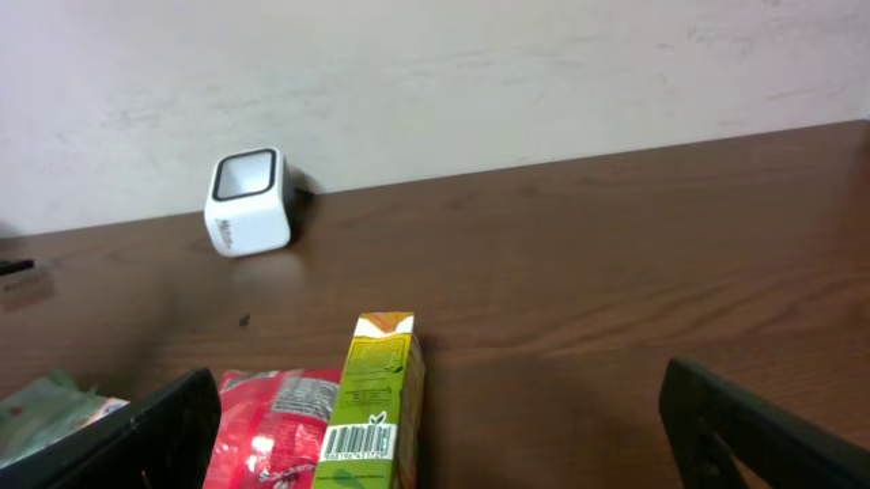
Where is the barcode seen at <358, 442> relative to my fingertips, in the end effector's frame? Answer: 1.4 in left, 4.2 in down, 3.3 in forward.
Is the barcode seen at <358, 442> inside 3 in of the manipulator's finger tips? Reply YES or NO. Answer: NO.
